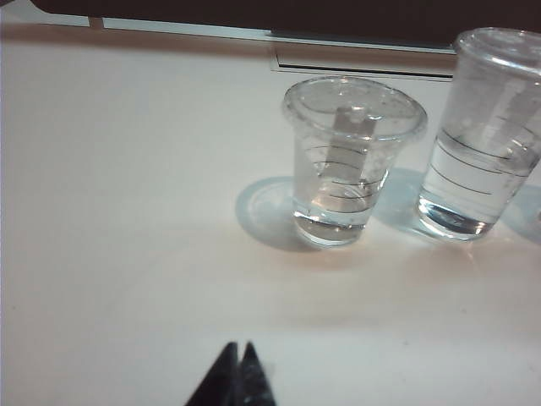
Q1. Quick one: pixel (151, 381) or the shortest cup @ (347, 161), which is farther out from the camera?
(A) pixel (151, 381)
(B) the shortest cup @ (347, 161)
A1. (B) the shortest cup @ (347, 161)

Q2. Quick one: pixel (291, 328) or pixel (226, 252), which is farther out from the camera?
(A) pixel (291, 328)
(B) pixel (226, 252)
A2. (B) pixel (226, 252)

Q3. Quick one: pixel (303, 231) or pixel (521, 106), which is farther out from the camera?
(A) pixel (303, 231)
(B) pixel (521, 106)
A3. (A) pixel (303, 231)

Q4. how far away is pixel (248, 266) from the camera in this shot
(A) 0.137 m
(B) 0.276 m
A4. (B) 0.276 m

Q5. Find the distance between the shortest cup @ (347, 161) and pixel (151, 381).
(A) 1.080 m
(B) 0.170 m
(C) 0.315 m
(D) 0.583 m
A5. (B) 0.170 m

